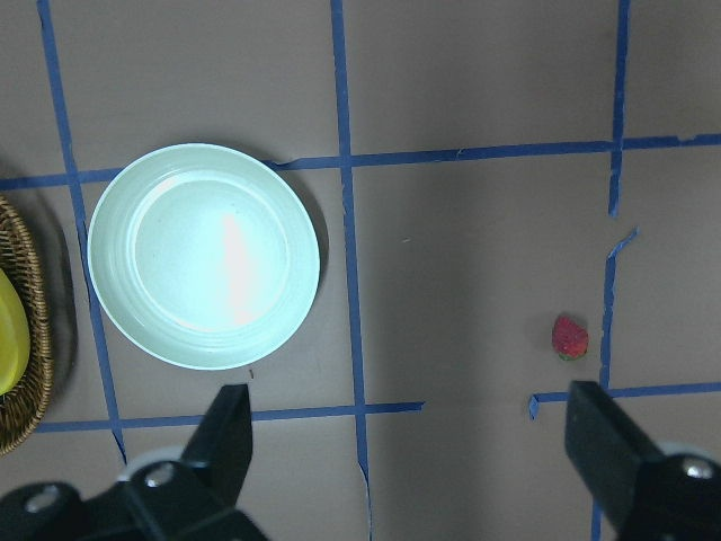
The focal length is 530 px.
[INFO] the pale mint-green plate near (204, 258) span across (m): 0.20
